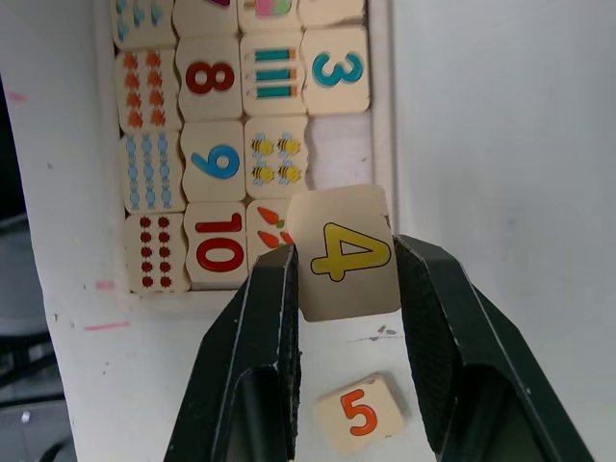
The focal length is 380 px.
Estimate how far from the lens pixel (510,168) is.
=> I'd say 15.9 cm.
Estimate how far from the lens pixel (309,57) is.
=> I'd say 15.9 cm.
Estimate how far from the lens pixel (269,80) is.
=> I'd say 16.1 cm.
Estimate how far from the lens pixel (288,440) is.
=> I'd say 6.7 cm.
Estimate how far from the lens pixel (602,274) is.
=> I'd say 16.1 cm.
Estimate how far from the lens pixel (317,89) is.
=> I'd say 16.0 cm.
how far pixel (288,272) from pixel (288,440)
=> roughly 3.3 cm
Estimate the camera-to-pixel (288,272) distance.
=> I'd say 8.3 cm.
